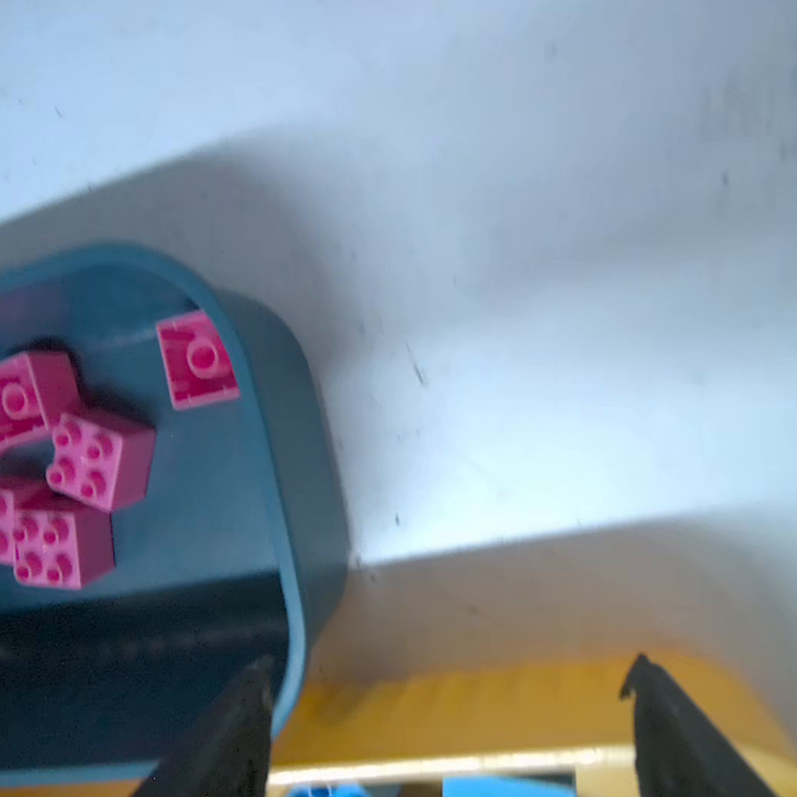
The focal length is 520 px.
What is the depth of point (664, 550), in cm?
19.8
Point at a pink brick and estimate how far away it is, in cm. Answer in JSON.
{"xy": [196, 361], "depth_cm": 20.4}
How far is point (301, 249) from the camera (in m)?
0.22
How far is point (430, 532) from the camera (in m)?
0.22
